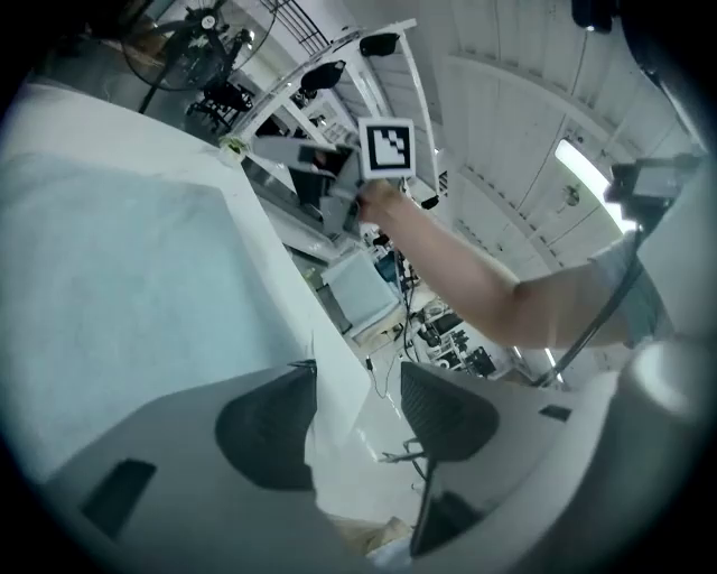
- what is distance between point <269, 202> and point <379, 271>
Give it in feet. Format: JSON
- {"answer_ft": 4.9}
- whats closer to the camera point <379, 271> or point <510, 264>
Format: JSON
- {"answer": "point <379, 271>"}
- nearer the camera? point <313, 331> or point <504, 256>
Format: JSON
- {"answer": "point <313, 331>"}
- Give me the range from the camera to point <356, 315>. Give it in feet. Format: JSON
- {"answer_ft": 5.2}
- Range to point <346, 212> (feet)? Format: JSON
- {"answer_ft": 0.7}
- What's the camera depth reading for point <269, 202> (feet)? Format: JSON
- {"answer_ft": 5.7}
- Now find how far point <356, 315> is from point <504, 256>. Give it in feet. Format: JSON
- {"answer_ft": 12.3}
